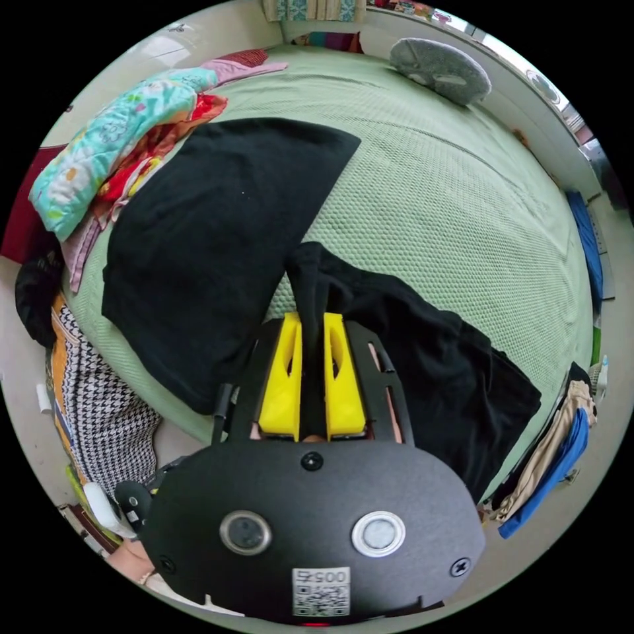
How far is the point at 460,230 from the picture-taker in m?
0.20

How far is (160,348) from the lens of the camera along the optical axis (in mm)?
167

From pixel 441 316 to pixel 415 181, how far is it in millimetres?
192

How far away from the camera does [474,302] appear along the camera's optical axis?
0.632 ft

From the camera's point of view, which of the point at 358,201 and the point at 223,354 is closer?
the point at 223,354

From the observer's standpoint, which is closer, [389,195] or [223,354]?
[223,354]

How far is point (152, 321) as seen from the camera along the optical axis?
0.17 m

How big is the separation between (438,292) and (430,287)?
0.042 feet

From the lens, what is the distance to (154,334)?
6.71 inches

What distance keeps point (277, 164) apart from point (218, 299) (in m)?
0.17

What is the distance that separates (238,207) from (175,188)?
4.60 inches

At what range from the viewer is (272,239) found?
0.17 metres

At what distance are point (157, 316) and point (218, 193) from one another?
16.3 cm

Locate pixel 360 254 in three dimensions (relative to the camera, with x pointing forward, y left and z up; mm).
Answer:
(195, -48, 74)

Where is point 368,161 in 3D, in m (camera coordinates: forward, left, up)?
(0.198, -0.071, 0.225)

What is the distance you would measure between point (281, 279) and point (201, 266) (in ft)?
0.29

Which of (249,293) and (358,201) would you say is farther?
(358,201)

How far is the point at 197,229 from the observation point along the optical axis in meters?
0.17

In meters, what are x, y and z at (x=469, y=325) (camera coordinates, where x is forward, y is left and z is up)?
(0.189, -0.194, -0.007)

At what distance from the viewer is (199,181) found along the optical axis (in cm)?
16.7

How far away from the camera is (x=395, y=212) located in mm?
196
